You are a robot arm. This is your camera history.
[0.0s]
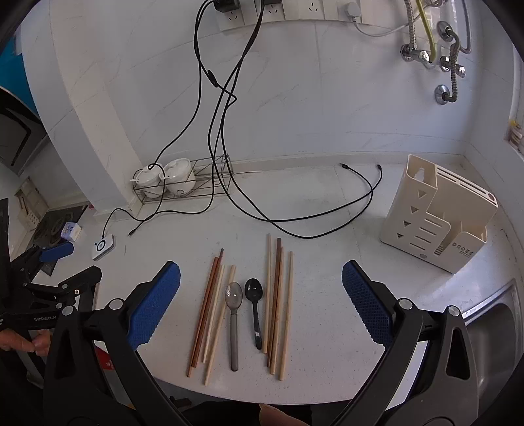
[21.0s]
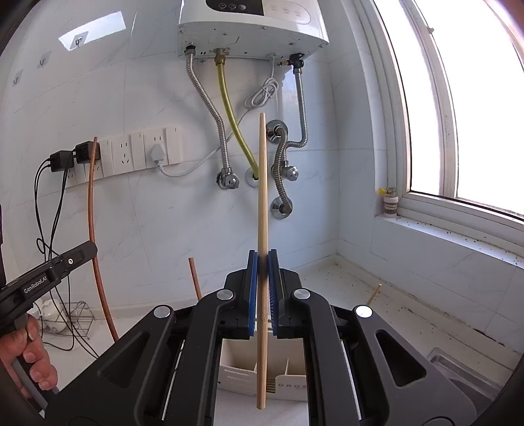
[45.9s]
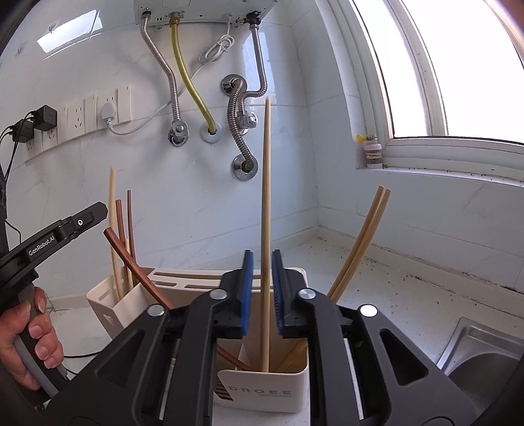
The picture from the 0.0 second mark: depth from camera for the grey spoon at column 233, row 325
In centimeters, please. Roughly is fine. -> Roughly 29 centimetres from the viewpoint.
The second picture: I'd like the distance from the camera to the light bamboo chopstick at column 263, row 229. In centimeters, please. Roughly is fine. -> Looks like 13 centimetres.
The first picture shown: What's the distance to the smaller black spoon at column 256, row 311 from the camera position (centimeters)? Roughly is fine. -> It's 31 centimetres away.
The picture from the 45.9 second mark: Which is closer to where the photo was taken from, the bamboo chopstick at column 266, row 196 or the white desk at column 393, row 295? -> The bamboo chopstick.
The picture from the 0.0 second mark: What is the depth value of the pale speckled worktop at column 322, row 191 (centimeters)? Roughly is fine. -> Estimated at 49 centimetres.
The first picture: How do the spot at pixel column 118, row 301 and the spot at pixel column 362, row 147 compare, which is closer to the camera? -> Looks like the spot at pixel column 118, row 301.
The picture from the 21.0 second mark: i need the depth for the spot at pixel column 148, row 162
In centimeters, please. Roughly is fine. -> Its depth is about 40 centimetres.
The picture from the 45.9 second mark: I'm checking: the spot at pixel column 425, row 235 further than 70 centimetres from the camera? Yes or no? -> No.
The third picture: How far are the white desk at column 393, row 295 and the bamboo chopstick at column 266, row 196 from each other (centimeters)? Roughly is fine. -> About 34 centimetres, straight-line.
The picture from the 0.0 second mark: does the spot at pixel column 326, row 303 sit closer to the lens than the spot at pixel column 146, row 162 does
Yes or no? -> Yes.
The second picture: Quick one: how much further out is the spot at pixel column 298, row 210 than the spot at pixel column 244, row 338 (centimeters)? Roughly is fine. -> My estimate is 51 centimetres.
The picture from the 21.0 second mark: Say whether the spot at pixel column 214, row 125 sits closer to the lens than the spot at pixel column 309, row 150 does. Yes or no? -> Yes.
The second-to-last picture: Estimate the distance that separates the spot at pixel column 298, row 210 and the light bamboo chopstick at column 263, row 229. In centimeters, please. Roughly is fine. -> The distance is about 46 centimetres.
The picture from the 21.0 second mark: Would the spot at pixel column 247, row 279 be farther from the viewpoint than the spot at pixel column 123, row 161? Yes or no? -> No.
